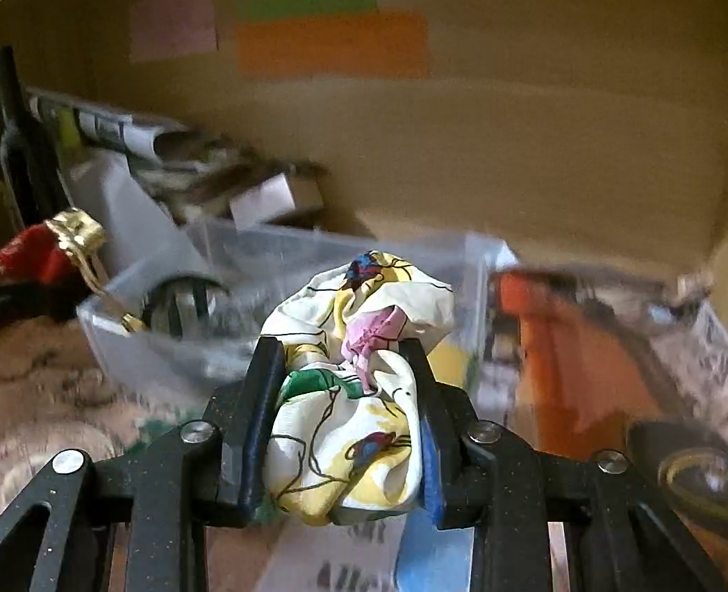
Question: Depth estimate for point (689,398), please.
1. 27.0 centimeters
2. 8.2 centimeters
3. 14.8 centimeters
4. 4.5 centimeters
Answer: 1

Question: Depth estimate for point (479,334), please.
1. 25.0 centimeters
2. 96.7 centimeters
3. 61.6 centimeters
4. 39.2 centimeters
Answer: 1

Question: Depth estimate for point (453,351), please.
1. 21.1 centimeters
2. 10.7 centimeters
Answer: 1

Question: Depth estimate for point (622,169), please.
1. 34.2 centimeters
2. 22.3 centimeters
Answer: 1

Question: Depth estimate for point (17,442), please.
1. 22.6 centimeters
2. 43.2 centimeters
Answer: 1

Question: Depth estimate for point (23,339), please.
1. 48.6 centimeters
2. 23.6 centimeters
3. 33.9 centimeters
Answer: 3

